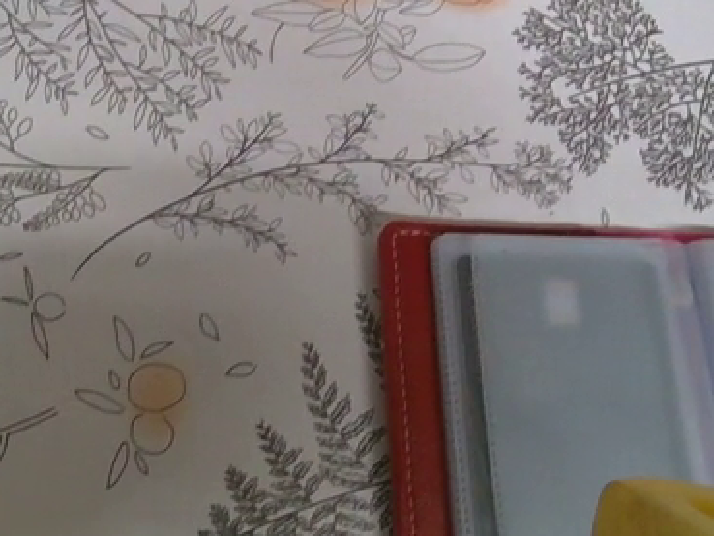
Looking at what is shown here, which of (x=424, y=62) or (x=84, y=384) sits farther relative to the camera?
(x=424, y=62)

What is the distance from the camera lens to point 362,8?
0.671ft

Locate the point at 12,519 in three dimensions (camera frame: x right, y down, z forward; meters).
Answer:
(-0.072, 0.053, 0.153)

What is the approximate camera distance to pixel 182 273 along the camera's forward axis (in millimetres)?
175

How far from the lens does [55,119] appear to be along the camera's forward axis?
0.17 meters

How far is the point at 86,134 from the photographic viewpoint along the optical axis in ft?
0.58

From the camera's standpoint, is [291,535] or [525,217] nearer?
[291,535]

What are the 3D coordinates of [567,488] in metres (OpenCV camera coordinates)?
(0.046, 0.049, 0.177)

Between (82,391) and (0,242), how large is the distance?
0.129 feet

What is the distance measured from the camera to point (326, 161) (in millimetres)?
191

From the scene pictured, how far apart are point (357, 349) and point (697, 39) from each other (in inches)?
5.54

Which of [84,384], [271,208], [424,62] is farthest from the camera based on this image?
[424,62]

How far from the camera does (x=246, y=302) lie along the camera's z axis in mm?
177

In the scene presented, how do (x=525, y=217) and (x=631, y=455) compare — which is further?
(x=525, y=217)

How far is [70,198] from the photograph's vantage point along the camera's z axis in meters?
0.17

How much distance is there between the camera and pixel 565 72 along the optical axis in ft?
0.71

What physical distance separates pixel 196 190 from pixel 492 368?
8.1 centimetres

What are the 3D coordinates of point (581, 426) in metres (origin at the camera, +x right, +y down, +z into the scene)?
(0.050, 0.036, 0.181)

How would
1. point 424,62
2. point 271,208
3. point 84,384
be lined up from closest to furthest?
point 84,384
point 271,208
point 424,62

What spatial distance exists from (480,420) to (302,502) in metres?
0.04

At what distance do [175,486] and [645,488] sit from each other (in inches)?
4.05

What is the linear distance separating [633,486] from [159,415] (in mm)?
105

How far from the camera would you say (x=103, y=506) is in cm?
15.8
